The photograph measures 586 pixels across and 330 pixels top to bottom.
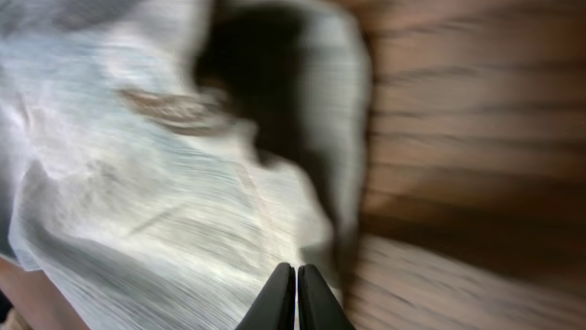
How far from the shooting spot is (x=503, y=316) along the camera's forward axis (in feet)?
0.28

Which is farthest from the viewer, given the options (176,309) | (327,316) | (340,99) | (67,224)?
(67,224)

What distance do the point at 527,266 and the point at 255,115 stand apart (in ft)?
0.31

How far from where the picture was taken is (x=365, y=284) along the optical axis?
0.352ft

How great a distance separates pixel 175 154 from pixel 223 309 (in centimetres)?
8.2

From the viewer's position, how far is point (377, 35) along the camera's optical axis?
8.2cm

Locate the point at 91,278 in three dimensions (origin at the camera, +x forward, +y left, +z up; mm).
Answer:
(225, 146, -82)

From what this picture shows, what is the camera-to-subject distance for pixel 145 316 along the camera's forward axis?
20.0 centimetres

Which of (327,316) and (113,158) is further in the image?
(113,158)

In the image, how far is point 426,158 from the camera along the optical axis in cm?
8.4

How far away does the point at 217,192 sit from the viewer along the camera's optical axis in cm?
13.9

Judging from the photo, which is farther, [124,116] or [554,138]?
[124,116]

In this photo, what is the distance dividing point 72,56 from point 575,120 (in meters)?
0.23

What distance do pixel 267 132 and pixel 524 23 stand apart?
0.08m

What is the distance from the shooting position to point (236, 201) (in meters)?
0.13

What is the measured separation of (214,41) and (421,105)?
3.15 inches

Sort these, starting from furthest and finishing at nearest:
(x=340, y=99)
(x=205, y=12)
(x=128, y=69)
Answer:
(x=128, y=69) > (x=205, y=12) > (x=340, y=99)

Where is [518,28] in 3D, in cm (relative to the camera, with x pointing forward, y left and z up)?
(6.8, -5.0, 3.0)

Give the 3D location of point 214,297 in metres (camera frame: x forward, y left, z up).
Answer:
(0.160, 0.040, -0.068)

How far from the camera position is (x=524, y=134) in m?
0.07

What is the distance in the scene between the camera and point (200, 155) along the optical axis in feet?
0.46

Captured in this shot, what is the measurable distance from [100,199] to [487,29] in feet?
0.75

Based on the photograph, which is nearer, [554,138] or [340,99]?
[554,138]
